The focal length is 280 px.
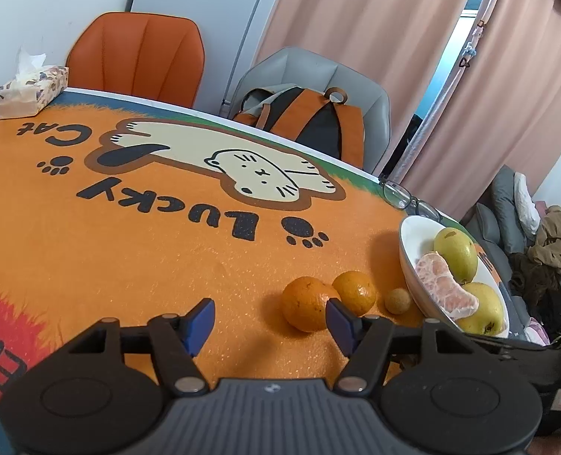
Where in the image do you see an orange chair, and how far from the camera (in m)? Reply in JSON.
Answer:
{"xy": [140, 52], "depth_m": 0.714}

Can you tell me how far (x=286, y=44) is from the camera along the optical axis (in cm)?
120.7

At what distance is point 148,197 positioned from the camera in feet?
0.799

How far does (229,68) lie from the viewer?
88.8 cm

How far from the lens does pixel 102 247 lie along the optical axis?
0.182 m

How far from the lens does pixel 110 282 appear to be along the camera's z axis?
166 millimetres

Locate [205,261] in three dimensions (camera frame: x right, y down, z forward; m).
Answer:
(-0.060, 0.027, 0.214)

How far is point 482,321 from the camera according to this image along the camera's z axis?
20.7cm

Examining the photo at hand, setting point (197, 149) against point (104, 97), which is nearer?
point (197, 149)

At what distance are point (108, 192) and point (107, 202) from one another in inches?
0.60

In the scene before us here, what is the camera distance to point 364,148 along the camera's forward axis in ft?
2.462

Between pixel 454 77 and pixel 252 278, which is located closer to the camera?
pixel 252 278

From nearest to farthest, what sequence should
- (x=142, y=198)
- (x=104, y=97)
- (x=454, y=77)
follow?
(x=142, y=198) → (x=104, y=97) → (x=454, y=77)

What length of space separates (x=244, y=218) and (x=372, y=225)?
7.19 inches

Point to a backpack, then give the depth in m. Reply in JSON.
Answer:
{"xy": [311, 120], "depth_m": 0.682}

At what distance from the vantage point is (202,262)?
0.697ft

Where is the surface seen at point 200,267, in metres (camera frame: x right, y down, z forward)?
(-0.062, 0.031, 0.208)

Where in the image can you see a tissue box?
[32, 90]

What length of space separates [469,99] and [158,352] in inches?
73.33

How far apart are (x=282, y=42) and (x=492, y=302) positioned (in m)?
1.449
